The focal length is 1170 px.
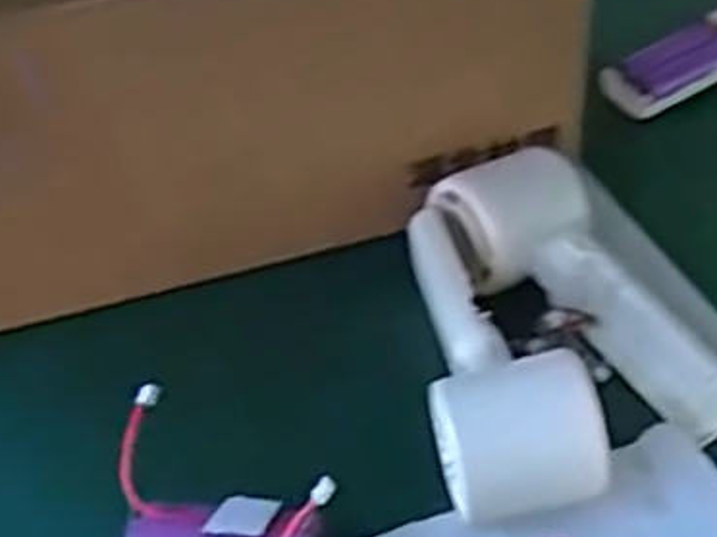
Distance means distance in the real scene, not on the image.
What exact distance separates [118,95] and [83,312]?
0.12 metres

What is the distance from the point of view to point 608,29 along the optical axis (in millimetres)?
869

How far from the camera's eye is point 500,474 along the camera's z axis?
1.401 feet

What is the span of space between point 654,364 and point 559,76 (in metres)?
0.14

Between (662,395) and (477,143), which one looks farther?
(477,143)

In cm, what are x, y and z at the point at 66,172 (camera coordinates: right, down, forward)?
(-11.5, -3.7, 48.5)

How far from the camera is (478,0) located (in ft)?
1.62

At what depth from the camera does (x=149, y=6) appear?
444 mm

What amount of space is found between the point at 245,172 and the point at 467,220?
0.10 m

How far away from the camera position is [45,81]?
454mm

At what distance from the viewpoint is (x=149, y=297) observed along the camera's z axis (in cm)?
55.3

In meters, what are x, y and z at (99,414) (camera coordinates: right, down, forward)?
(-0.107, 0.061, 0.493)

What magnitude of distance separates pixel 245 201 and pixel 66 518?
0.521 ft

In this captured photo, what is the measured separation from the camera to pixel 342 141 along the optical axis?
52.1 cm

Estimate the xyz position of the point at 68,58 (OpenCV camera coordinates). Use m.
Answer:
(-0.105, -0.076, 0.450)

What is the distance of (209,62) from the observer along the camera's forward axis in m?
0.47

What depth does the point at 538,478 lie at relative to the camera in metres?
0.42

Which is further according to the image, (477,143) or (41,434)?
(477,143)

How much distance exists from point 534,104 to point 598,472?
19.3 centimetres

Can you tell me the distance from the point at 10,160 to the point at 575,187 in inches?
9.48
